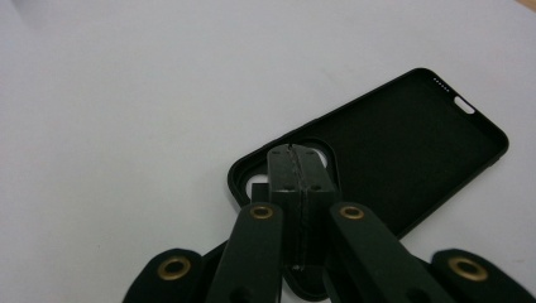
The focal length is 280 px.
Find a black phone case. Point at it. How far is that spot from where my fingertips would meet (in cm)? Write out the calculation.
Where the fingertips would meet: at (289, 167), depth: about 11.2 cm
Black phone case: at (405, 145), depth: about 17.5 cm
Ahead = object depth - fingertip depth = 17.5 - 11.2 = 6.3 cm
Right of the fingertips: about 7.9 cm
Down from the fingertips: about -1.0 cm
Straight-line distance = sqrt(ahead^2 + right^2 + down^2) = sqrt(6.3^2 + 7.9^2 + (-1.0)^2) = 10.2 cm
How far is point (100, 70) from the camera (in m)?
0.19
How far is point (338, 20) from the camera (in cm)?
23.3
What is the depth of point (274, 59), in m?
0.20
